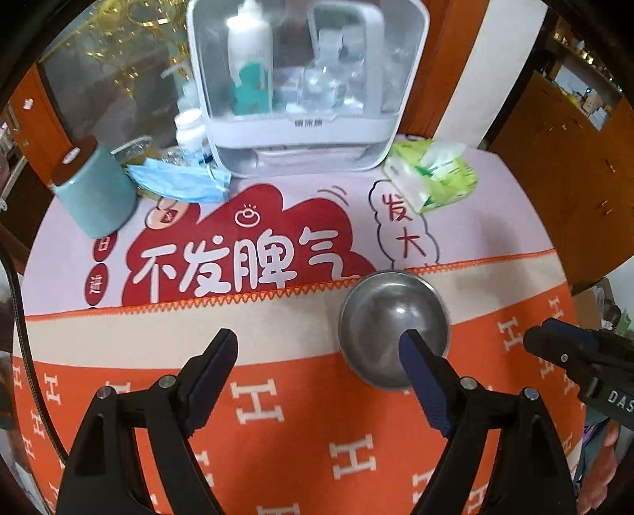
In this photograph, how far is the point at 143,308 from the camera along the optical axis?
0.768 ft

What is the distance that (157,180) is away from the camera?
27.4cm

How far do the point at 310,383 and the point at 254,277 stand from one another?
0.129 m

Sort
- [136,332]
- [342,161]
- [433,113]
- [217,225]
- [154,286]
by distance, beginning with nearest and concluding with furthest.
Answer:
[136,332] < [154,286] < [217,225] < [342,161] < [433,113]

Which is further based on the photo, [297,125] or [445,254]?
[445,254]

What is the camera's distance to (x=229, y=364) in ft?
0.329

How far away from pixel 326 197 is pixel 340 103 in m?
0.129

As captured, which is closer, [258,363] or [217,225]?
[258,363]

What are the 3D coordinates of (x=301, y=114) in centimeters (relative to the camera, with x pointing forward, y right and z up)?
(23.0, -1.5, 16.9)

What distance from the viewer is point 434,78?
29.7 cm

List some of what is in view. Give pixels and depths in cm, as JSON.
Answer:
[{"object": "blue face mask", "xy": [178, 184], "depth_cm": 27.7}]

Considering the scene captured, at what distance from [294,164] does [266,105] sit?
93 millimetres

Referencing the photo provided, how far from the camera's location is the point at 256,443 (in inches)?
7.47

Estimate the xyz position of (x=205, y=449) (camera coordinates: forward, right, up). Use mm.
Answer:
(179, -112, -184)

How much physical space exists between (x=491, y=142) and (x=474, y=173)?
1.978 meters

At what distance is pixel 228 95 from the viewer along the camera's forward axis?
0.712ft

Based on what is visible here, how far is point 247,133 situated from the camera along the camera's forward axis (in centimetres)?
23.7

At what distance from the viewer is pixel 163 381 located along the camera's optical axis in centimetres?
6.9
